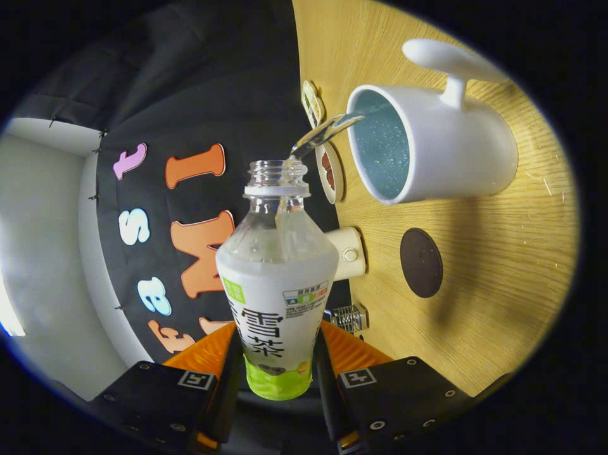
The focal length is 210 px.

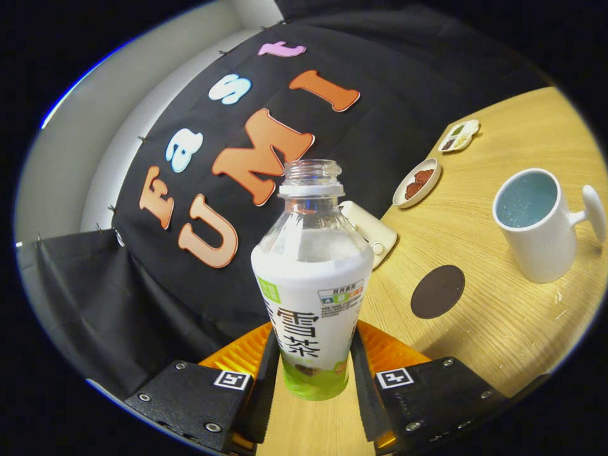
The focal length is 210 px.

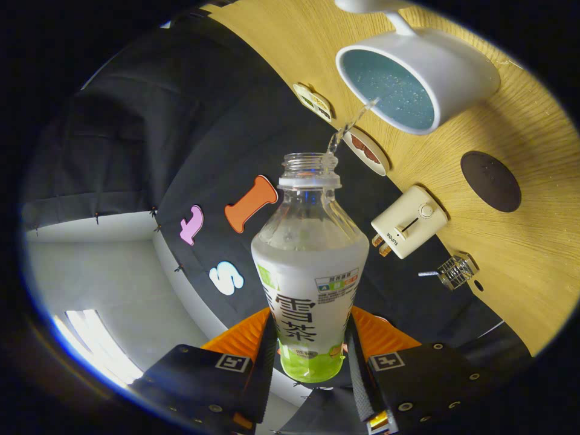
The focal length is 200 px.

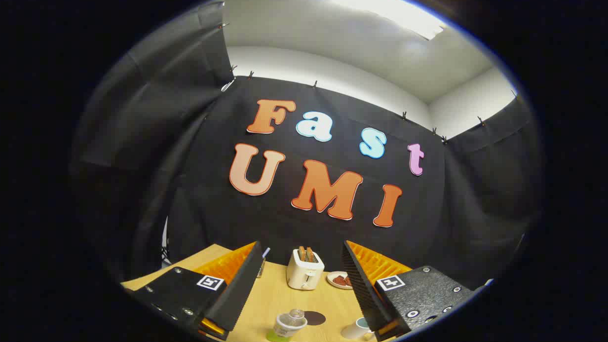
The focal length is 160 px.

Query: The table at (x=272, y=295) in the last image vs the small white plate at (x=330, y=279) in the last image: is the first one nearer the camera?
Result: Yes
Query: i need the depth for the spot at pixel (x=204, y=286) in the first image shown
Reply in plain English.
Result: The spot at pixel (x=204, y=286) in the first image shown sits 702 millimeters from the camera.
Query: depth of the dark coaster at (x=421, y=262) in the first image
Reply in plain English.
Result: In camera coordinates, the dark coaster at (x=421, y=262) in the first image has a depth of 209 millimeters.
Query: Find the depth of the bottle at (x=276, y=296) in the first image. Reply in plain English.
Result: The bottle at (x=276, y=296) in the first image sits 78 millimeters from the camera.
